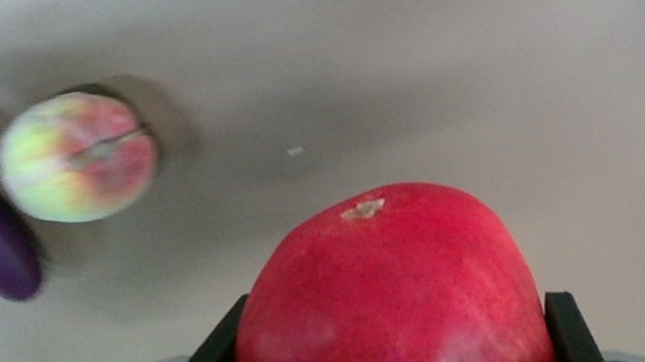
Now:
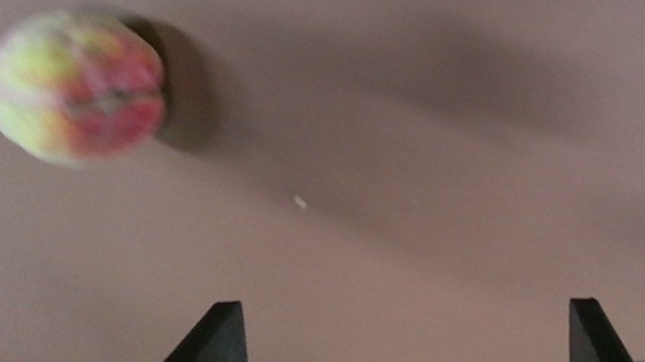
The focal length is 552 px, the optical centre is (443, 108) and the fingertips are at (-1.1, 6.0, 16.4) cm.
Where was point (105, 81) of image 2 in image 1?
[90, 134]
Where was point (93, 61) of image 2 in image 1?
[71, 123]
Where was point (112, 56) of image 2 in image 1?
[85, 114]
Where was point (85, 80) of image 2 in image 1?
[72, 137]
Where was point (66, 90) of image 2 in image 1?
[61, 150]
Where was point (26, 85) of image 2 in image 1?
[29, 163]
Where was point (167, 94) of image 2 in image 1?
[147, 129]
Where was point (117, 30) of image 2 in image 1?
[78, 96]
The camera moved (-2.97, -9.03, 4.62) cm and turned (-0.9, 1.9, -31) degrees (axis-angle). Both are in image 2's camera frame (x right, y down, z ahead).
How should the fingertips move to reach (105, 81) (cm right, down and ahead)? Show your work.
In image 1: (90, 134)
Lens distortion: small
Corrected for the turn = (90, 134) rotated by (0.9, -1.9, 31) degrees = (104, -69)
Parallax in y = -69 − 81 = -150 px
Pixels from centre = -69 − 108 = -177 px
Depth = (focal length × move down − pixels from centre × move ahead) / parallax = (552 × (-9.03) − (-177) × 4.62) / (-150) = (-4984.56 − (-817.74)) / (-150) = -4166.82 / (-150) = 27.8 cm
Right of the camera ≈ -17.3 cm
Down from the camera ≈ -1.4 cm
Offset = (right, down, depth) − fingertips = (-17.3, -1.4, 27.8) − (-1.1, 6.0, 16.4) = (-16.2, -7.4, 11.4) cm
Between the fingers? no
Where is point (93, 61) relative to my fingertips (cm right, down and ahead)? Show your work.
In image 1: (71, 123)
Lens distortion: small
Corrected for the turn = (71, 123) rotated by (0.9, -1.9, 31) degrees = (93, -89)
Parallax in y = -89 − 61 = -150 px
Pixels from centre = -89 − 108 = -197 px
Depth = (focal length × move down − pixels from centre × move ahead) / parallax = (552 × (-9.03) − (-197) × 4.62) / (-150) = (-4984.56 − (-910.14)) / (-150) = -4074.42 / (-150) = 27.2 cm
Right of the camera ≈ -17.5 cm
Down from the camera ≈ -2.3 cm
Offset = (right, down, depth) − fingertips = (-17.5, -2.3, 27.2) − (-1.1, 6.0, 16.4) = (-16.4, -8.3, 10.8) cm
Between the fingers? no
